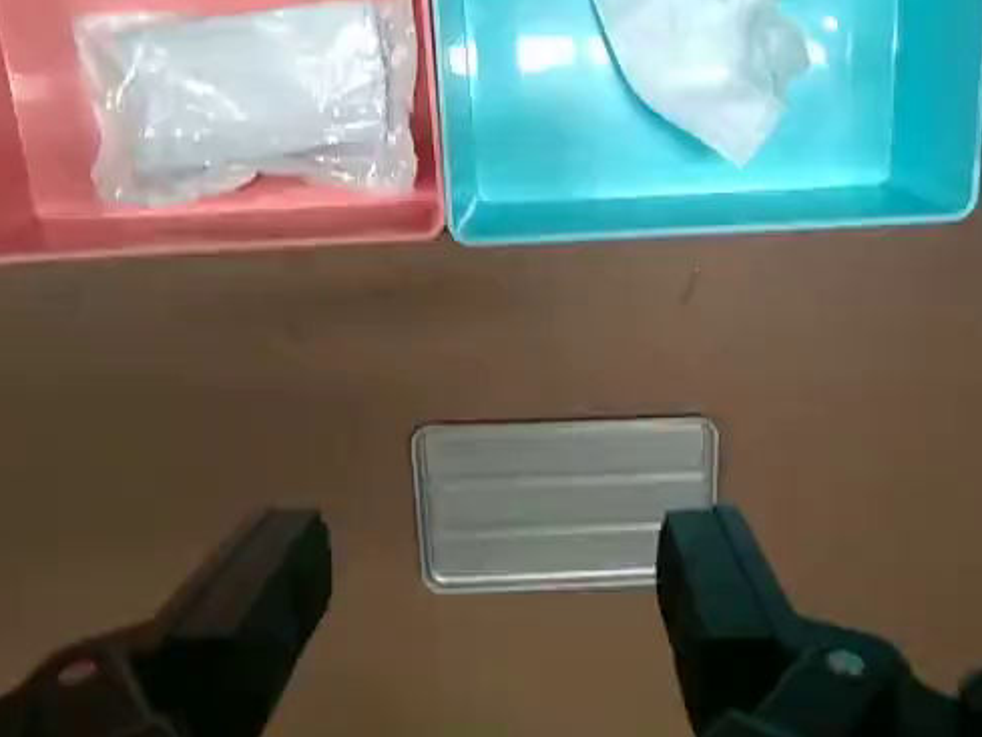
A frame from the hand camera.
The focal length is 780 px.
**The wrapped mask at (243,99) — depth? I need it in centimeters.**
53.1 cm

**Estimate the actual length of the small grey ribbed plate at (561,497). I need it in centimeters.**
24.0 cm

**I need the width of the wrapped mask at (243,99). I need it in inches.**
4.3 in

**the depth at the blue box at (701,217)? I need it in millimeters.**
510 mm

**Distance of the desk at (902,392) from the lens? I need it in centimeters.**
60.1 cm

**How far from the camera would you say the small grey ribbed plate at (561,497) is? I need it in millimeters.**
616 mm

